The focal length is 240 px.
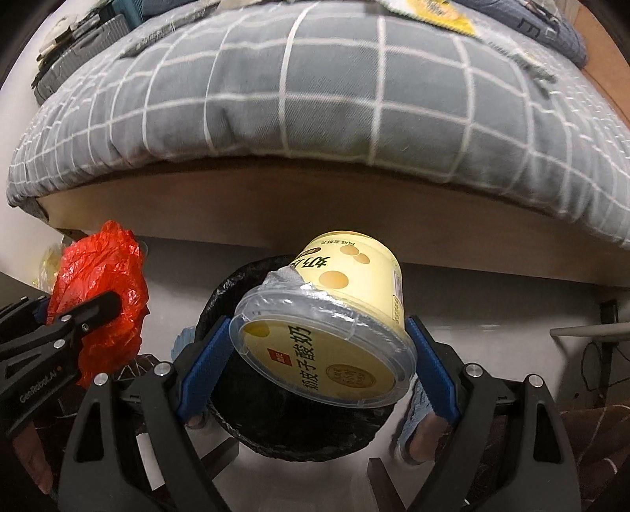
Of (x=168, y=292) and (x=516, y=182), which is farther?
(x=168, y=292)

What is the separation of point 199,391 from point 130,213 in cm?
33.8

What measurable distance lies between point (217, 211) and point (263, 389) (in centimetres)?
33.1

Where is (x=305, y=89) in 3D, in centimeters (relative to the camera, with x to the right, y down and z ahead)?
(-0.8, -8.5, 10.2)

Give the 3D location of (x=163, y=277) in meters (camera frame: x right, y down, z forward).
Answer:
(-0.449, 0.057, 0.590)

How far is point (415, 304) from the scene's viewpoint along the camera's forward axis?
1.781 ft

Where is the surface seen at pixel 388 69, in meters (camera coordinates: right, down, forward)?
(0.035, -0.096, 0.094)

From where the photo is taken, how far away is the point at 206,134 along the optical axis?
0.393 feet

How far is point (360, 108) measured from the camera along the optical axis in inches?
4.13

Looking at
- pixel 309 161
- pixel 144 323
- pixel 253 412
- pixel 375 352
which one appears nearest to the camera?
pixel 375 352

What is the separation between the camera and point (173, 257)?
23.95 inches

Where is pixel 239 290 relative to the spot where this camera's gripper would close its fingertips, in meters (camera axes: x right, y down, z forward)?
(-0.116, 0.010, 0.198)

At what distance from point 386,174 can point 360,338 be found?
0.129 metres

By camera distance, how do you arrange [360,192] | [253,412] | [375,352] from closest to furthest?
1. [375,352]
2. [360,192]
3. [253,412]

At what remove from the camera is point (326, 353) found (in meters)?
0.091

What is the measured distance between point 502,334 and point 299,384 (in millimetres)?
648

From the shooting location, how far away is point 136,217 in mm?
285

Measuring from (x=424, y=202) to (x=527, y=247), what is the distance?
0.175 m

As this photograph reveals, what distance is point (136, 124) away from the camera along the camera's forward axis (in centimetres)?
11.1

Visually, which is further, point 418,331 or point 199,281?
point 199,281

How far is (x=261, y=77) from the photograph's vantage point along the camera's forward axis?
0.101 metres

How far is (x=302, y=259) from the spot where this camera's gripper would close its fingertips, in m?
0.039

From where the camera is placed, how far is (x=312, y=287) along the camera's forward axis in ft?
0.296

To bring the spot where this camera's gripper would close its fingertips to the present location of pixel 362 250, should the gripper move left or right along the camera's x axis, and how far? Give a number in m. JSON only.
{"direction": "right", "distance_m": 0.020}

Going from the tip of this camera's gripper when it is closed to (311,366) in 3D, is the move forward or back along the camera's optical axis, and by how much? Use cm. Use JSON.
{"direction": "back", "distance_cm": 2.8}

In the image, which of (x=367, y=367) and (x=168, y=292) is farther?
(x=168, y=292)

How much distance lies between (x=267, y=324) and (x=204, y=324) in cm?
26.1
